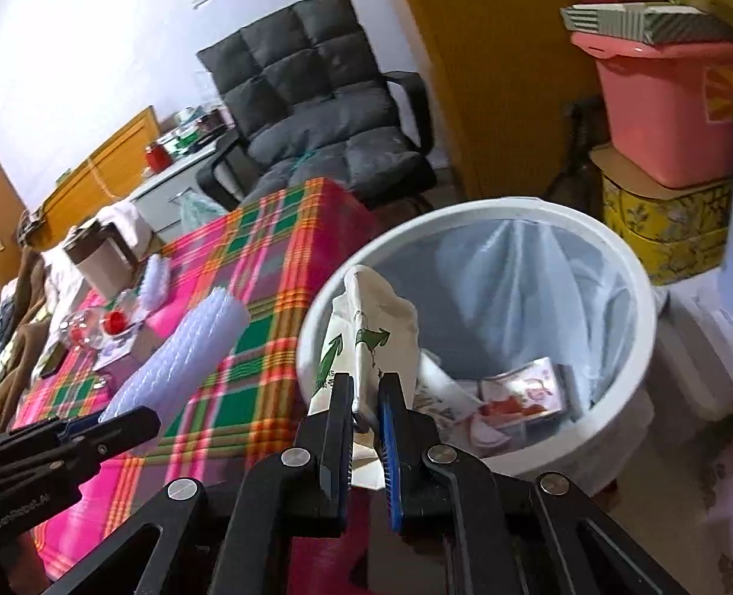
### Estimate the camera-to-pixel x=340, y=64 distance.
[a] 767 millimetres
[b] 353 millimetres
[a]

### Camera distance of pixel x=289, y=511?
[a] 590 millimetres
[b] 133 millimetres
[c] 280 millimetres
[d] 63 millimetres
[d]

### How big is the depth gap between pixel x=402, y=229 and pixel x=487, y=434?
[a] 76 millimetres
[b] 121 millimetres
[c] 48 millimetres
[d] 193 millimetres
[c]

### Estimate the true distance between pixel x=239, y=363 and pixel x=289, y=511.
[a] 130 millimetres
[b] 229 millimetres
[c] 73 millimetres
[b]

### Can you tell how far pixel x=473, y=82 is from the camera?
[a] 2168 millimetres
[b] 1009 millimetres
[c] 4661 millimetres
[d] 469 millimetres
[d]

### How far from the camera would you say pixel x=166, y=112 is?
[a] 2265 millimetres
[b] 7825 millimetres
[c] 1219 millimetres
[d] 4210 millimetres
[c]

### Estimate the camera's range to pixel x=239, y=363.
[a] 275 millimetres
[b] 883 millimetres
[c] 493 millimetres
[a]

